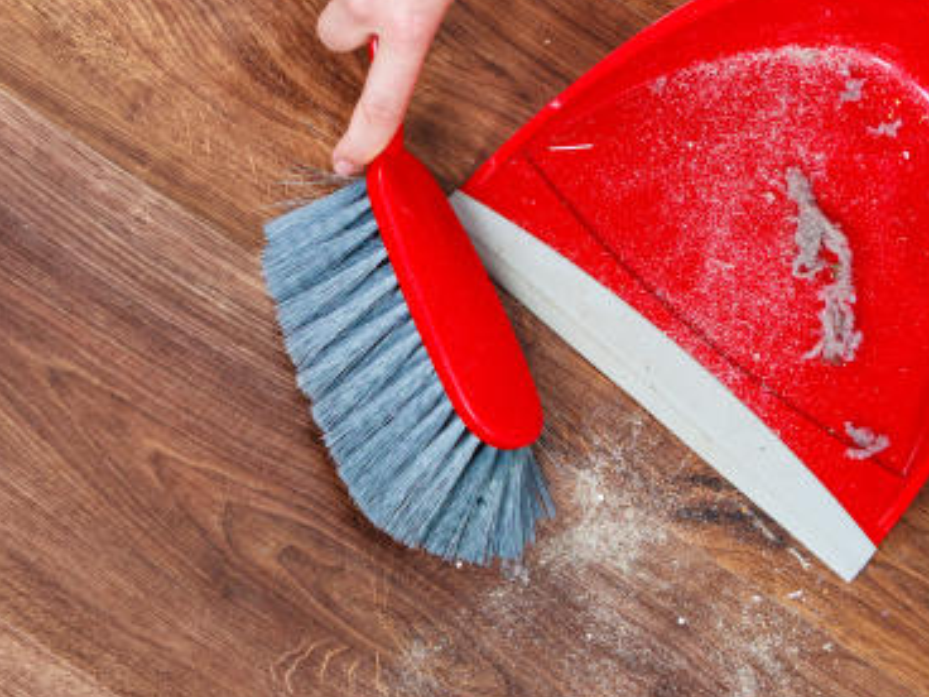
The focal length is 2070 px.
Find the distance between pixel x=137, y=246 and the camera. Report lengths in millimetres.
738
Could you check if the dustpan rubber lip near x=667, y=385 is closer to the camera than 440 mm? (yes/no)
no
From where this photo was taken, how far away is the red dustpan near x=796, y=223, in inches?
28.7
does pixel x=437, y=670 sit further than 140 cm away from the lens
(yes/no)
no
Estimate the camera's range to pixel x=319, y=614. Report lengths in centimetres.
72.5
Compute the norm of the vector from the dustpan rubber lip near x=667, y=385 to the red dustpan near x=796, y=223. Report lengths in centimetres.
7.3
